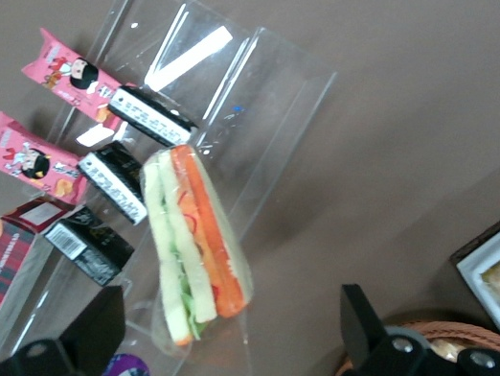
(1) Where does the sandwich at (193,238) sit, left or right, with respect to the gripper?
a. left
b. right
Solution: a
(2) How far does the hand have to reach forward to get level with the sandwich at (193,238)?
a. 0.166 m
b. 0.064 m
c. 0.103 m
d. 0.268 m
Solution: c
